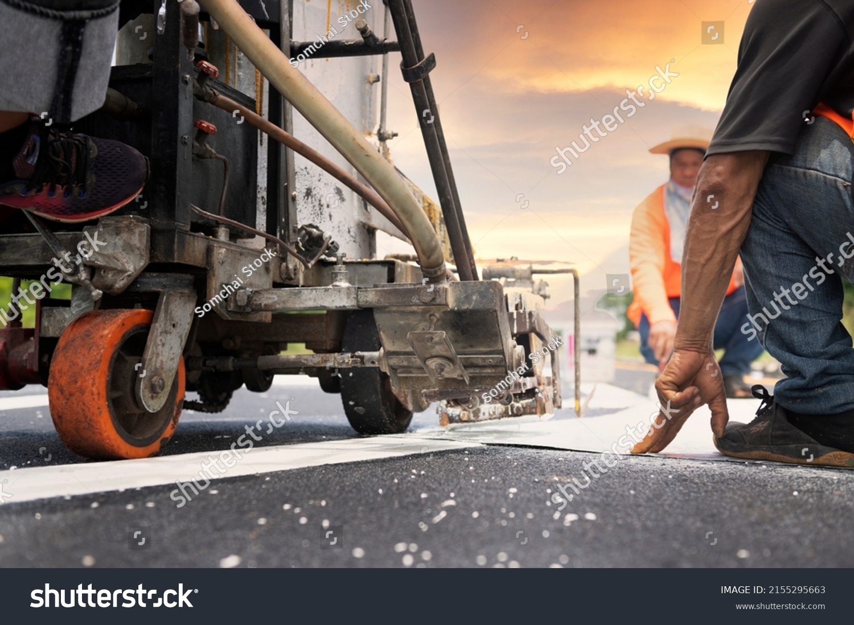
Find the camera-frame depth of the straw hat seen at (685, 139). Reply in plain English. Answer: Depth: 423 cm.
